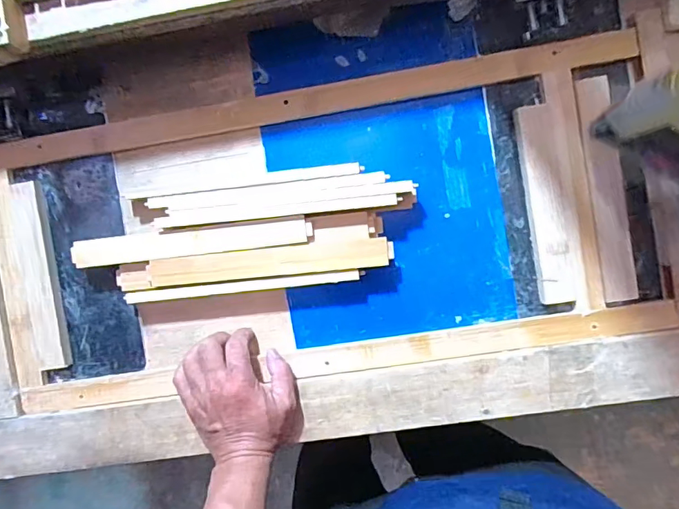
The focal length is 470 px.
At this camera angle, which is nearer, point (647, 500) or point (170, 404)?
point (170, 404)

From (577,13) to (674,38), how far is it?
0.094 m

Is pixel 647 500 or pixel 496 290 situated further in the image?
pixel 647 500

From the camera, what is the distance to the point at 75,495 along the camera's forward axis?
52.78 inches

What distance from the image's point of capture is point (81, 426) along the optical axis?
1.638ft

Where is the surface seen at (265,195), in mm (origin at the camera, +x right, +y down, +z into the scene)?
(-78, -62, 487)

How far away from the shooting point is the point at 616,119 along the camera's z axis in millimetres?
399

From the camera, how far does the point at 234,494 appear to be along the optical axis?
407 mm

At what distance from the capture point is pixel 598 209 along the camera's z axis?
0.490m

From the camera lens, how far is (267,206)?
481mm

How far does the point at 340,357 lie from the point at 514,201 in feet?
0.803

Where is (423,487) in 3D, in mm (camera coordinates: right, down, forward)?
(90, 252, 522)

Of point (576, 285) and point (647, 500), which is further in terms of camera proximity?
point (647, 500)

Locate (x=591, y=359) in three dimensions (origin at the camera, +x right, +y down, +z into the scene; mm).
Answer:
(252, 105, 494)

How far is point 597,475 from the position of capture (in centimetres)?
127.7

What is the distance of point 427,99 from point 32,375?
524 mm

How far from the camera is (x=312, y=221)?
479 mm

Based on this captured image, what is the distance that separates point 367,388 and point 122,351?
27.4 cm

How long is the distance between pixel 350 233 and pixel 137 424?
0.307 m

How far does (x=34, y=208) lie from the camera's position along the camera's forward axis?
497 mm

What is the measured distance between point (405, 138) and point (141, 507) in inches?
54.98
